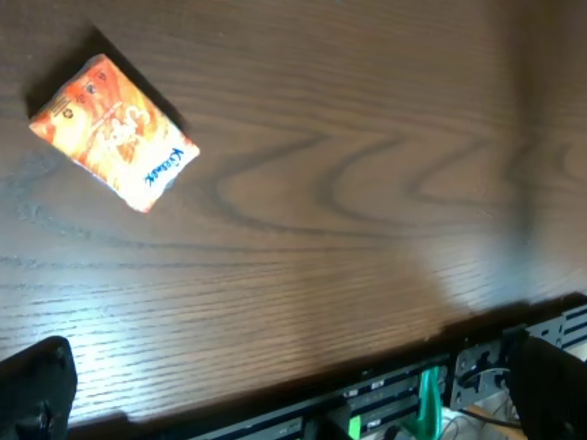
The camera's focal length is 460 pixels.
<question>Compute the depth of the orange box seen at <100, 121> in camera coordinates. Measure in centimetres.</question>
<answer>From the viewpoint of this photo, the orange box seen at <100, 121> is 23.3 centimetres away.</answer>
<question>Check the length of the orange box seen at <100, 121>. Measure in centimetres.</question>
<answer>Taking its longest dimension, the orange box seen at <100, 121> measures about 7.2 centimetres.</answer>
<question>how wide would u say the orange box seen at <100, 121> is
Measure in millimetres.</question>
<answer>The width across the orange box seen at <100, 121> works out to 47 millimetres.</answer>
